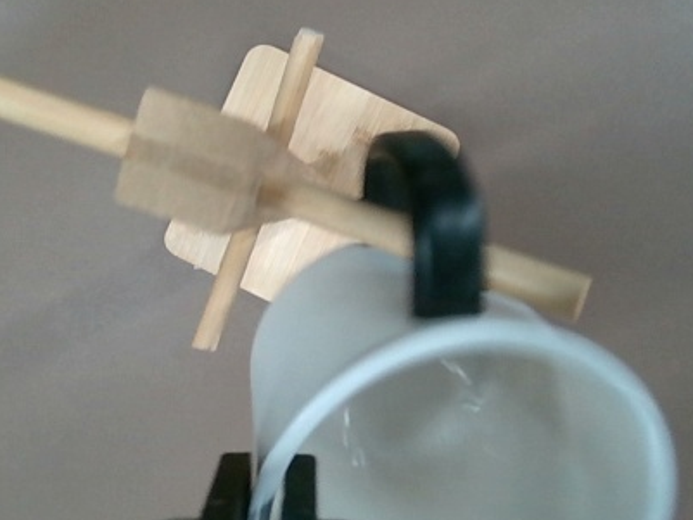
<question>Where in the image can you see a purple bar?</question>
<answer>I can't tell, because I don't see any purple bar.</answer>
